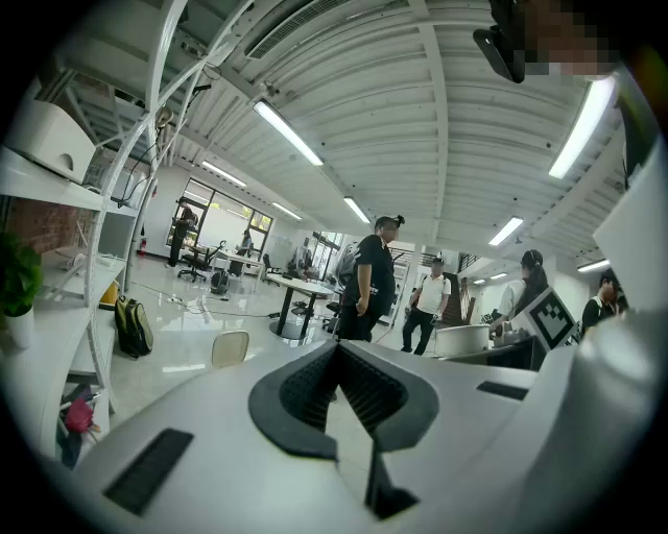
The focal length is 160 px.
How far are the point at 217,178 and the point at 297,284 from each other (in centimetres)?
434.5

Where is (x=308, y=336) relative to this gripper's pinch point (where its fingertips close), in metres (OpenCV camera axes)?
(-0.403, 0.943, 2.050)

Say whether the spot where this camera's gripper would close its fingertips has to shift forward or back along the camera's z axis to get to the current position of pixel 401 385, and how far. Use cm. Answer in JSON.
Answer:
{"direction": "back", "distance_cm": 5.0}

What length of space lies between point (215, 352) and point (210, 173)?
16.860ft

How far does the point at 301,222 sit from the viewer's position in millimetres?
4722

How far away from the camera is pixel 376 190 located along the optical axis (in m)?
2.85

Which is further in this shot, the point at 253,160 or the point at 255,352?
the point at 253,160

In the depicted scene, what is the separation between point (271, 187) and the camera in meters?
3.46

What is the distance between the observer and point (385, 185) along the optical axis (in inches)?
103.04

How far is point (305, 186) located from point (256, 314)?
287.6 centimetres

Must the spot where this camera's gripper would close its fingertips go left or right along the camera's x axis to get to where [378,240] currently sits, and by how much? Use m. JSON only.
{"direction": "right", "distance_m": 0.330}

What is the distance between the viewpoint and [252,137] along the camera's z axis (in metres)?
2.05

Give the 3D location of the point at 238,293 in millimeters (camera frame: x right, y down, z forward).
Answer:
(-1962, 527, 2879)

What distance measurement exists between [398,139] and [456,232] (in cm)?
286.5

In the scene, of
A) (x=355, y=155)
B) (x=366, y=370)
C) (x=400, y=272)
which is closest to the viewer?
(x=366, y=370)

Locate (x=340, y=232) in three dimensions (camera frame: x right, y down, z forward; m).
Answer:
(0.146, -1.046, 4.572)

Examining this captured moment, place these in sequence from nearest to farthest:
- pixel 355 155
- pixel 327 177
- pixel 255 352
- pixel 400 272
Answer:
pixel 255 352 → pixel 355 155 → pixel 327 177 → pixel 400 272

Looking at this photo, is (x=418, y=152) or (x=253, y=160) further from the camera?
(x=253, y=160)

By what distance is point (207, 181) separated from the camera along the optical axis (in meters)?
3.40

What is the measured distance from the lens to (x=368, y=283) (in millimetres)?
1114

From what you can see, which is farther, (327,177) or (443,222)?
(443,222)

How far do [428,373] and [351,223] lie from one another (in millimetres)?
4743

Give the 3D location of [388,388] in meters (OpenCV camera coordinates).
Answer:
(0.026, 0.060, 0.065)

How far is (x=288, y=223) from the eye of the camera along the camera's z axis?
4.63 metres

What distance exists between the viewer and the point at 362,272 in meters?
1.12

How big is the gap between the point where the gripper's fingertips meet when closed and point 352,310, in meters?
1.13

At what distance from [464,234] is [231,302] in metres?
5.21
